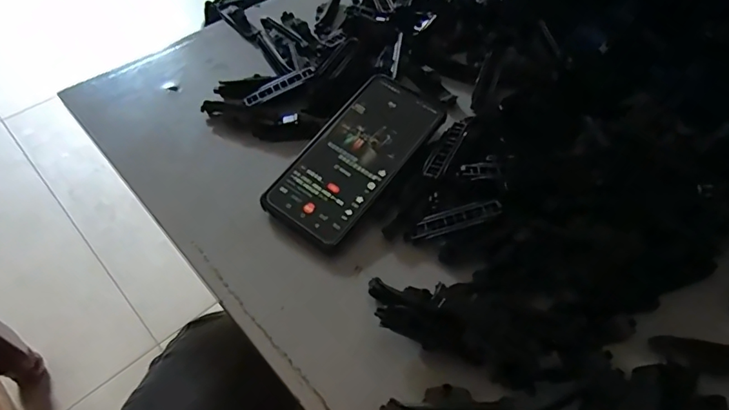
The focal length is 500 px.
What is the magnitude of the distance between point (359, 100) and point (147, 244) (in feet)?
2.532

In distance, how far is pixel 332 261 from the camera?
387 millimetres

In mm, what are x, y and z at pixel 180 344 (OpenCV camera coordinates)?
(-180, 137, 485)

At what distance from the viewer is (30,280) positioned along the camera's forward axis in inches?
41.22

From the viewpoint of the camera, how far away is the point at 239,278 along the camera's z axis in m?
0.380

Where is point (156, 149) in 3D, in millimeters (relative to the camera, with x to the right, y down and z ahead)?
(-195, -52, 464)

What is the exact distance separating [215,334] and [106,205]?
786mm

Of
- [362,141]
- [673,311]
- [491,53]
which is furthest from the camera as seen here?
[491,53]

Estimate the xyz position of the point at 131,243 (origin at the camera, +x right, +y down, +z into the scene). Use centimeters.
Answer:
(-49.4, 8.1, 105.1)

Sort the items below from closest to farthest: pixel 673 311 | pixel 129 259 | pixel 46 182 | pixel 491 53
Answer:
pixel 673 311
pixel 491 53
pixel 129 259
pixel 46 182

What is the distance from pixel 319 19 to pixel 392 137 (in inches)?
8.62

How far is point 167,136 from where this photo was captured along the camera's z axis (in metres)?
0.471

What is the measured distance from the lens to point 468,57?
0.538 metres

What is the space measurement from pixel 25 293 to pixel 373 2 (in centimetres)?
93.7

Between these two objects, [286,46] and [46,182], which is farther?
[46,182]

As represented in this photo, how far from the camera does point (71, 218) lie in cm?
112.1

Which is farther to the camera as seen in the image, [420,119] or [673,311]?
[420,119]

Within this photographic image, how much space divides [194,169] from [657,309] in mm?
394

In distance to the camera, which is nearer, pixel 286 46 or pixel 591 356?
pixel 591 356

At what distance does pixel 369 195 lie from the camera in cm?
40.8

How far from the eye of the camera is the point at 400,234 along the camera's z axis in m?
0.403

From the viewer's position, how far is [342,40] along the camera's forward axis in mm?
523

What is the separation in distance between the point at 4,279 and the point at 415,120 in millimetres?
1022
